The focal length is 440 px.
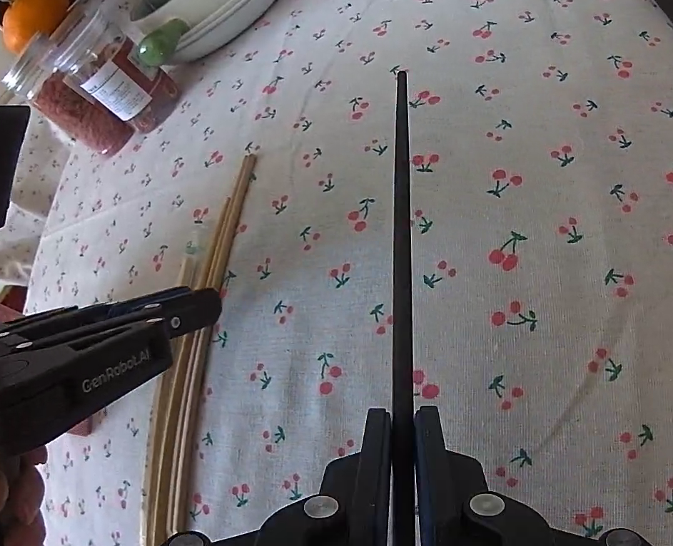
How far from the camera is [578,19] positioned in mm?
200

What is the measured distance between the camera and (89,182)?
0.392 m

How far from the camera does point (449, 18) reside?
0.808 feet

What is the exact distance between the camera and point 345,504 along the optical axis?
7.8cm

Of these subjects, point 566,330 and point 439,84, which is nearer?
point 566,330

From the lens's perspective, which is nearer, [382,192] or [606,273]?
[606,273]

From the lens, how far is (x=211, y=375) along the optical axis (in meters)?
0.219

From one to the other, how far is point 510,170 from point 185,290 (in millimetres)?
171

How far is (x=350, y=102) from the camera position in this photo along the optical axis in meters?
0.252

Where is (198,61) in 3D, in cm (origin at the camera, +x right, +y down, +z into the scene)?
(-14.0, -20.4, 37.8)

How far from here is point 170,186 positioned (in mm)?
308

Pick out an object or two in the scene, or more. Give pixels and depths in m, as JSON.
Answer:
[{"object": "black chopstick", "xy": [403, 234], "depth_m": 0.148}]

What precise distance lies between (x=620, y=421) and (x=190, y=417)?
198 millimetres

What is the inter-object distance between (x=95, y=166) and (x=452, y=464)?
0.446 metres

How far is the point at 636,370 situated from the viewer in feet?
0.414

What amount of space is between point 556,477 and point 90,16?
431mm

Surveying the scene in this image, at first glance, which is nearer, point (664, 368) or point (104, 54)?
point (664, 368)

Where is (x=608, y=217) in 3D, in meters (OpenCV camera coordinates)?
(0.109, -0.025, 0.153)
